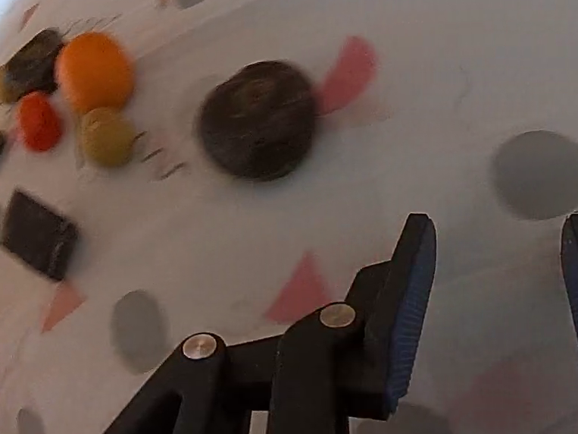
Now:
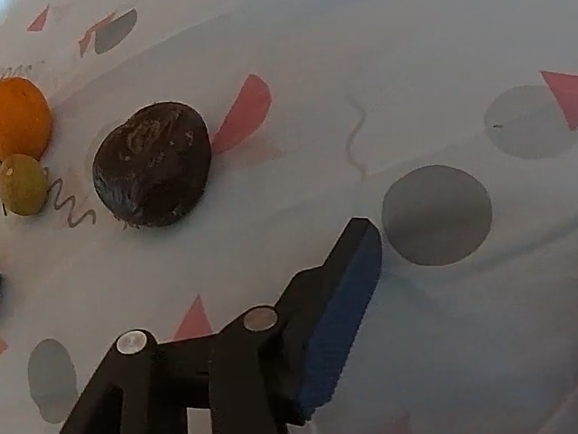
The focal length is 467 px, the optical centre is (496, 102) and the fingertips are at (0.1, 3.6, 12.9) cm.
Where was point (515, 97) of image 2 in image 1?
out of view
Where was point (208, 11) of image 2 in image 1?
out of view
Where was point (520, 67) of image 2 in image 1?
out of view
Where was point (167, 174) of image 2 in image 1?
[281, 133]
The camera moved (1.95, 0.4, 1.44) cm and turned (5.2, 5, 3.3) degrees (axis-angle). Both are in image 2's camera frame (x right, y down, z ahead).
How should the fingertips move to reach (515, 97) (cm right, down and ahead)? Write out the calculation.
Same point in image 1: out of view, so can't triangulate
Depth by eye ≈ 15.0 cm
Right of the camera = (x - centre x) × depth / focal length = (515 - 496) × 15.0 / 467 = 0.6 cm
Down from the camera = (y - centre y) × depth / focal length = (97 - 102) × 15.0 / 467 = -0.2 cm
Offset = (right, down, depth) - fingertips = (0.6, -0.2, 15.0) - (0.1, 3.6, 12.9) = (0.5, -3.8, 2.1) cm
Between the fingers? no
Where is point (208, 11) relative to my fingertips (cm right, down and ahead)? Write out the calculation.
Same point in image 1: out of view, so can't triangulate
Depth by eye ≈ 18.0 cm
Right of the camera ≈ -13.1 cm
Down from the camera ≈ -4.1 cm
Offset = (right, down, depth) - fingertips = (-13.1, -4.1, 18.0) - (0.1, 3.6, 12.9) = (-13.2, -7.7, 5.1) cm
Between the fingers? no
